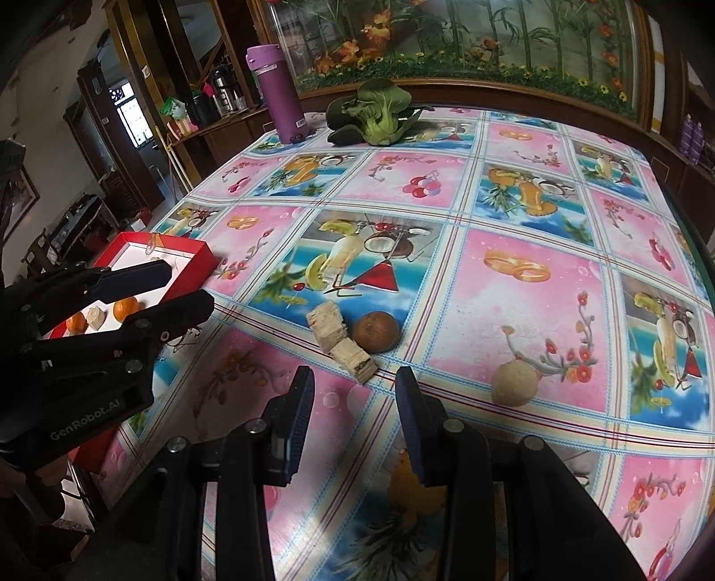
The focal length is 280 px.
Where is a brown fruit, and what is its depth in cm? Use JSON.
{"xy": [376, 331], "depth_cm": 14.4}
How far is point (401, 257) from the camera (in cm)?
20.2
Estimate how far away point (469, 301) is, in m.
0.17
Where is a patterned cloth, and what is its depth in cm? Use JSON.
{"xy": [505, 237], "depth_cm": 19.3}
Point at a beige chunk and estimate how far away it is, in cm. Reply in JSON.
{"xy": [326, 323], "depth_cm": 15.0}
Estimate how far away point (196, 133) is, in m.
1.27
